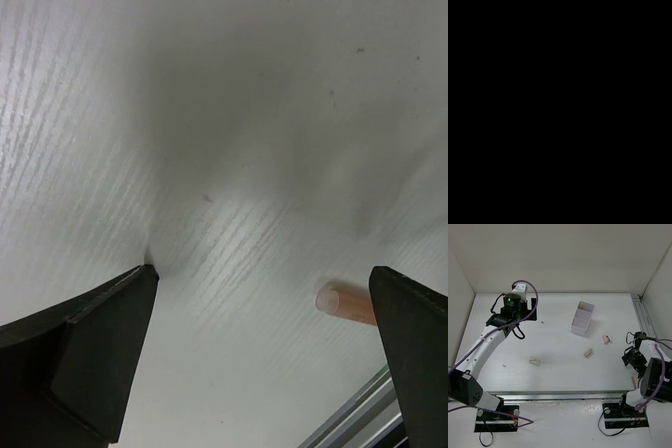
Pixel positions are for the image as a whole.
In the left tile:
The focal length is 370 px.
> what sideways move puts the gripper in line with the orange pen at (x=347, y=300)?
1.6 inches to the right.
